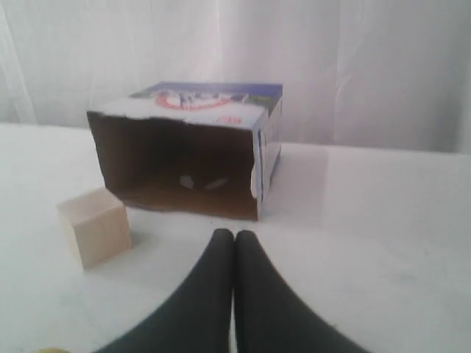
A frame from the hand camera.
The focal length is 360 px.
fingertips → the cube	335 mm
